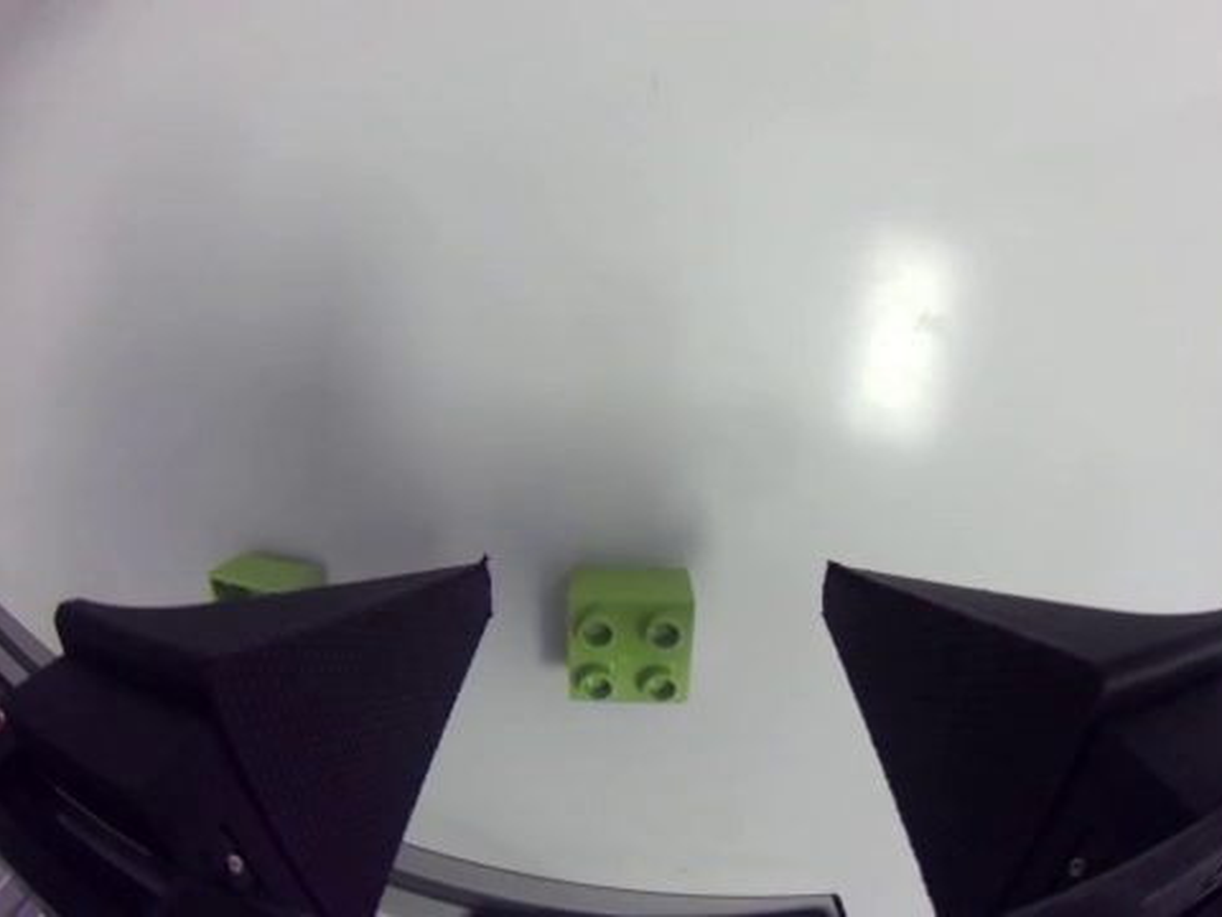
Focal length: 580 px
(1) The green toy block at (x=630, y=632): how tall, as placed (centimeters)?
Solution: 2.4 centimeters
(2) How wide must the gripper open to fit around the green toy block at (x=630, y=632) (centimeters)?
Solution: 3.0 centimeters
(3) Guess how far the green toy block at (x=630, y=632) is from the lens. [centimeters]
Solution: 13.6 centimeters
